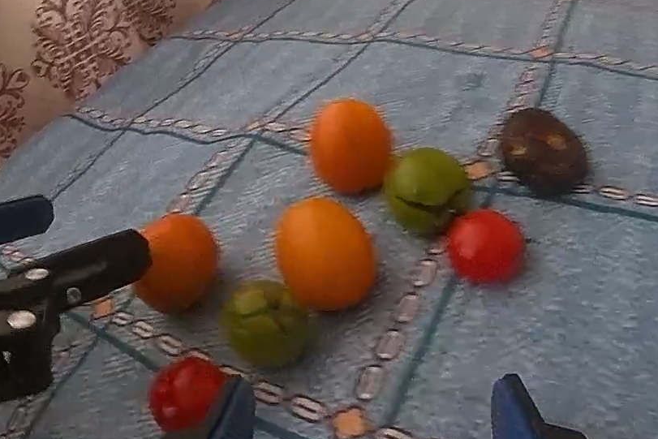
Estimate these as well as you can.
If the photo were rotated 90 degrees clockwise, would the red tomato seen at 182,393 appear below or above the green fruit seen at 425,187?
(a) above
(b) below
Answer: a
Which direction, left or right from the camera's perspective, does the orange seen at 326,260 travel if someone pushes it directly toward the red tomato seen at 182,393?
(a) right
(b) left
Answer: b
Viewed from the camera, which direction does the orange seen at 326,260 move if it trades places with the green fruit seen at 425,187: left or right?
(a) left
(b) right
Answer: b
